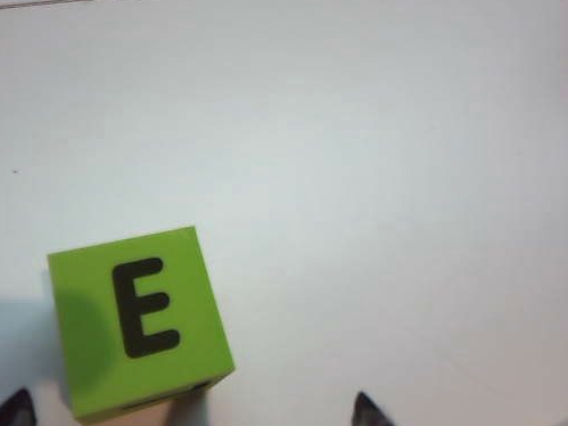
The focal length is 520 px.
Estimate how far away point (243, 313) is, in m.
0.222
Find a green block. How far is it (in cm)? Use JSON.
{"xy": [142, 333], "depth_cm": 16.1}
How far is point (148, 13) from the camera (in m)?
0.288
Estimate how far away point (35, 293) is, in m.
0.209
